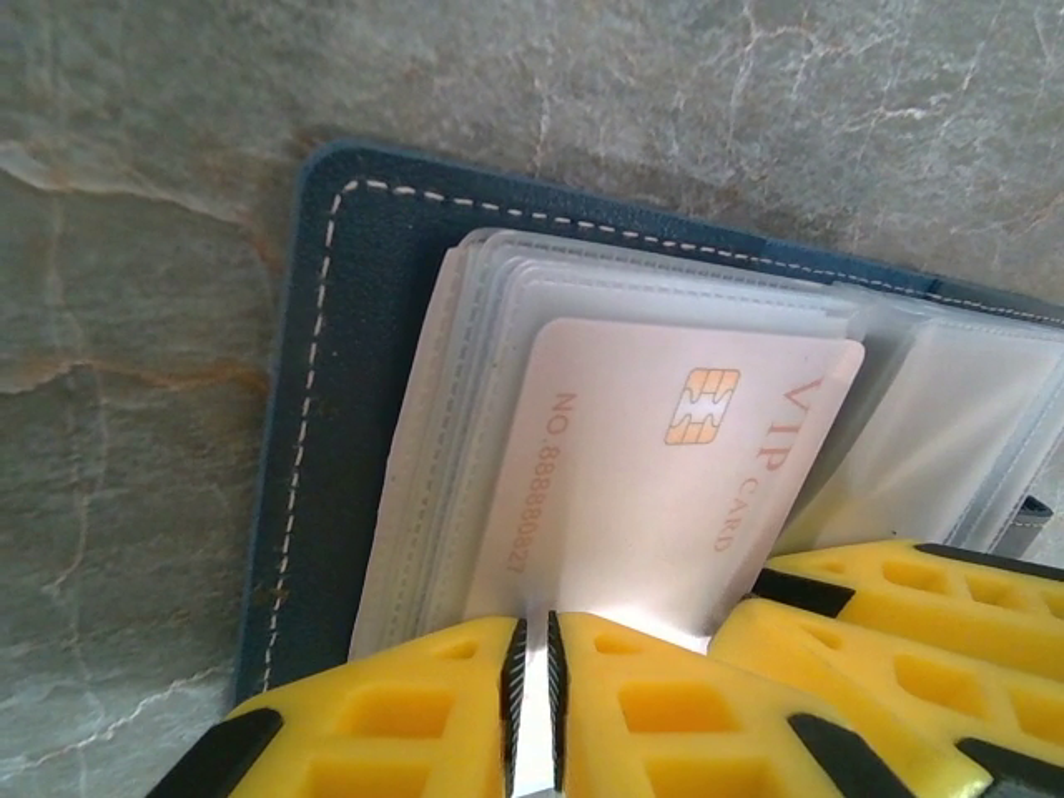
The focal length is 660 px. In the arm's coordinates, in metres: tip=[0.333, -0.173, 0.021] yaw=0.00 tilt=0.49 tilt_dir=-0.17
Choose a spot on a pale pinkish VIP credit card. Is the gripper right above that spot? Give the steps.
Pale pinkish VIP credit card: pixel (662, 444)
Spot straight below the gripper: (530, 639)
Error right in the picture: about 0.020 m
Error up in the picture: about 0.028 m
Picture right, in the arm's axes = (cos(yaw), sin(yaw)) = (cos(0.00), sin(0.00)) = (1.000, 0.000)
Picture up, in the arm's axes = (-sin(yaw), cos(yaw)) = (0.000, 1.000)
Move = error right * picture right + error up * picture up = 0.020 * (1.000, 0.000) + 0.028 * (0.000, 1.000) = (0.020, 0.028) m
Target = tip + move = (0.333, -0.173) + (0.020, 0.028) = (0.353, -0.145) m
Distance to move = sqrt(0.020^2 + 0.028^2) = 0.034 m
Lined up (within 0.02 m)? 0.034 >= 0.02, so no
